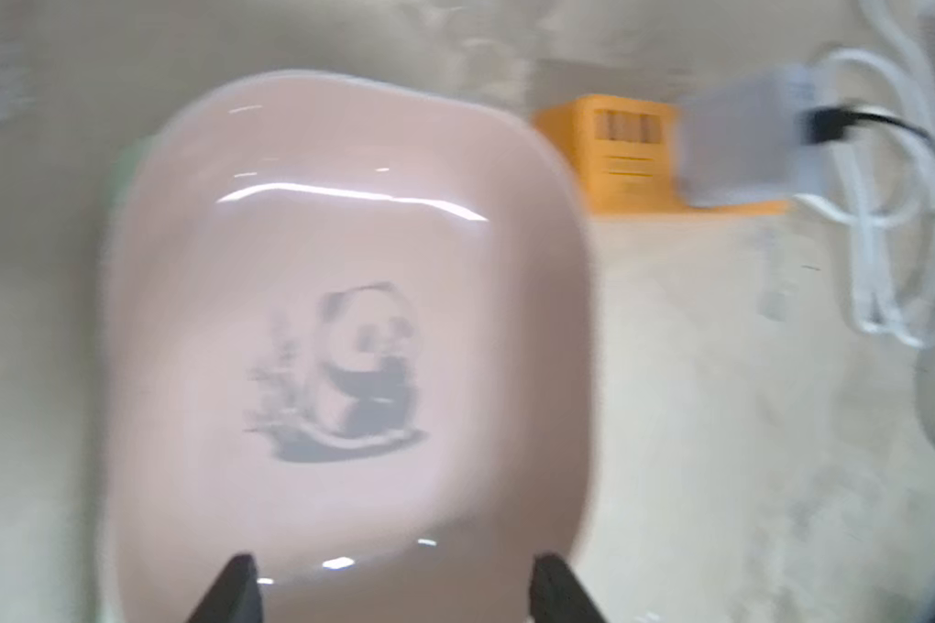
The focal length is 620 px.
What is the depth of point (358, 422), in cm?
21.0
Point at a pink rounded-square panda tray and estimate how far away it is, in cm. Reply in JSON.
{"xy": [344, 277], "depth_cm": 20.9}
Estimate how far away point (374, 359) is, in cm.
21.4
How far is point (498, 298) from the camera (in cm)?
23.0
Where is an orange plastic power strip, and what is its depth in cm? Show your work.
Pixel: (619, 153)
Edge pixels: (659, 104), (661, 214)
Size in pixels = sqrt((661 - 659)^2 + (214 - 104)^2) = 110 px
Physical size: about 4.7 cm
Depth = focal length * physical size / size in pixels = 620 * 4.7 / 110 = 26.5 cm
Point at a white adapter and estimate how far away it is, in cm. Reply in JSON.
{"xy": [742, 144], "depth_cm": 26.7}
